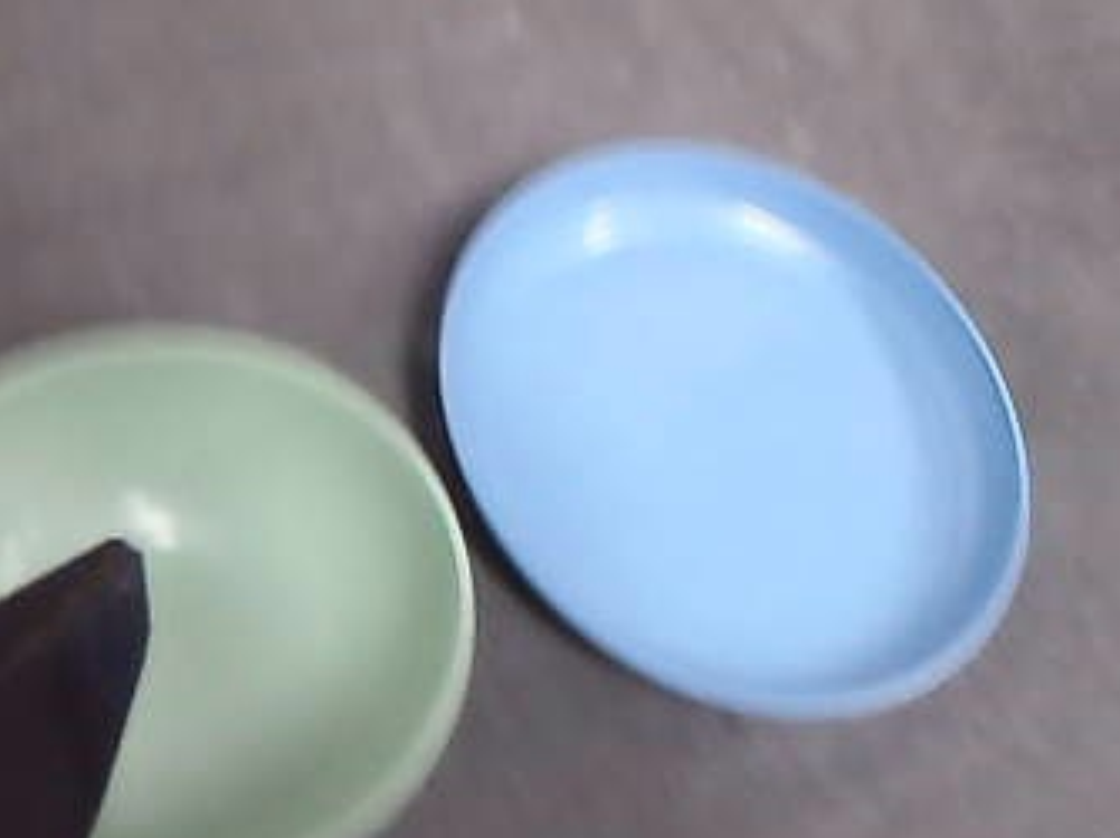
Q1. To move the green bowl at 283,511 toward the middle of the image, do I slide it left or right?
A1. Right.

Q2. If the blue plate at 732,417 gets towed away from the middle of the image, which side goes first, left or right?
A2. Right.

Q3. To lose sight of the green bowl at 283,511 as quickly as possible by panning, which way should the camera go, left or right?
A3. Right.

